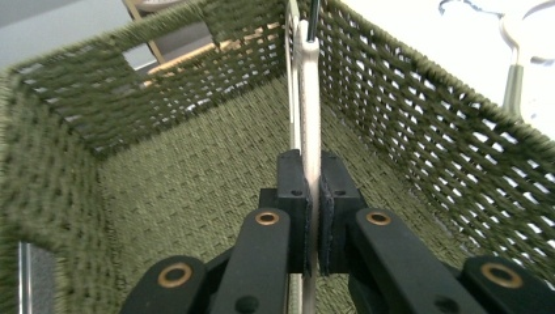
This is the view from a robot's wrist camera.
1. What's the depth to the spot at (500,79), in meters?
It's roughly 0.312 meters from the lens.
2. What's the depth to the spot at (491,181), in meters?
It's roughly 0.171 meters from the lens.
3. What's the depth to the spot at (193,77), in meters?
It's roughly 0.302 meters from the lens.
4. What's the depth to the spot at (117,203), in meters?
It's roughly 0.280 meters from the lens.
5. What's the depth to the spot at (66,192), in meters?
It's roughly 0.216 meters from the lens.
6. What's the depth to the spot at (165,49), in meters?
It's roughly 1.558 meters from the lens.
